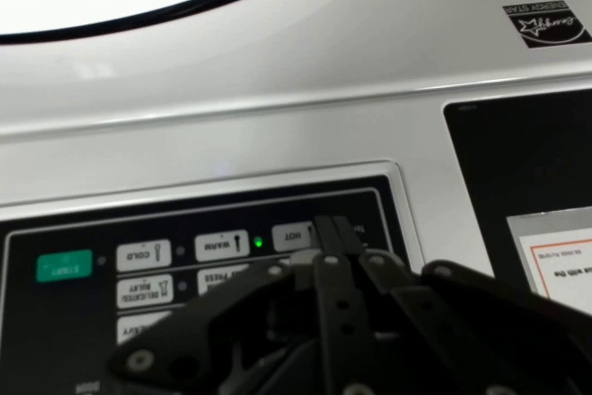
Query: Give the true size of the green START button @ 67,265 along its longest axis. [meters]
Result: 0.023 m.
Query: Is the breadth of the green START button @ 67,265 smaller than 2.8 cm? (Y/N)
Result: Y.
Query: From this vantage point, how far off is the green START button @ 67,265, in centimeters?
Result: 17.0 cm.
